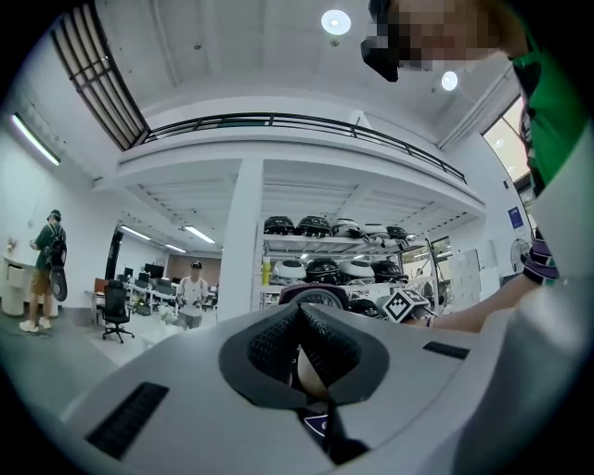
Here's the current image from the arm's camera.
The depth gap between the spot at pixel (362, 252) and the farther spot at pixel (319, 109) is 4ft.
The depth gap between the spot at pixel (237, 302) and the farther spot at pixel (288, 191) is 4ft.
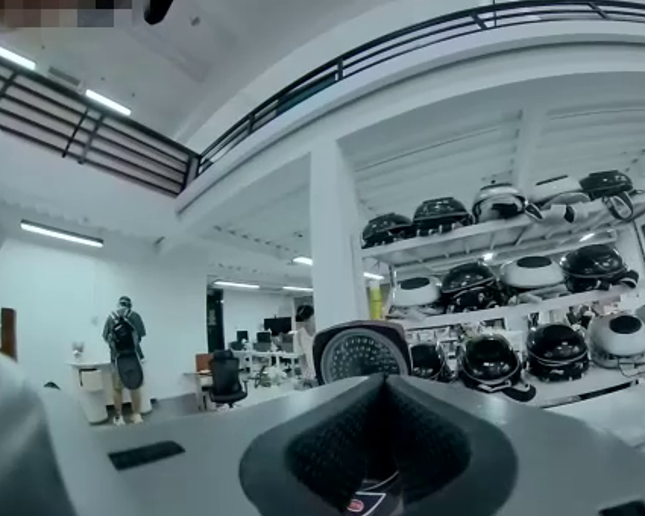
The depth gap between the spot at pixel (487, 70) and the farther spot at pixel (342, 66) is 3ft.
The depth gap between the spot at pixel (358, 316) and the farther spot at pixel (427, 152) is 2ft.
